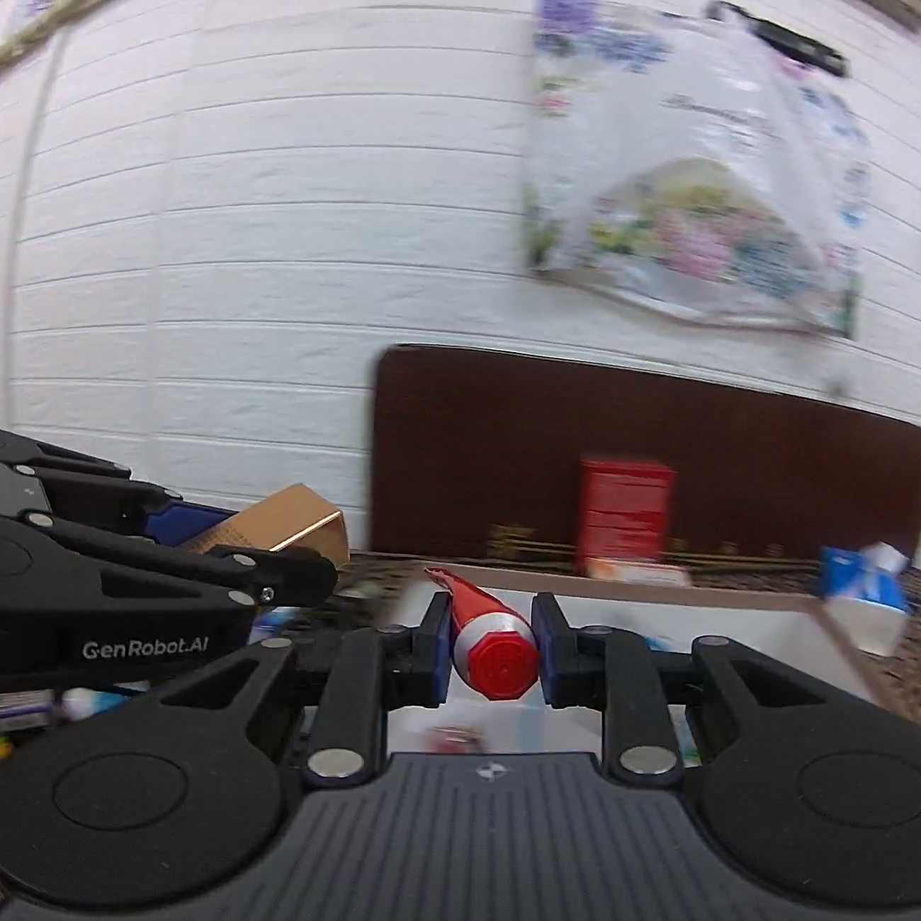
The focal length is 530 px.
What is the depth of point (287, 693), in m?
0.077
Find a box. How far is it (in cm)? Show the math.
Location: (623, 506)
Opposite edges: (622, 559), (628, 460)
Apparent size = sqrt((628 - 622)^2 + (559 - 460)^2) = 99 px
Real size: about 11.4 cm
Depth = focal length * real size / apparent size = 530 * 11.4 / 99 = 61.0 cm
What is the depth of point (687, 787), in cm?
5.3
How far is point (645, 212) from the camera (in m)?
0.506
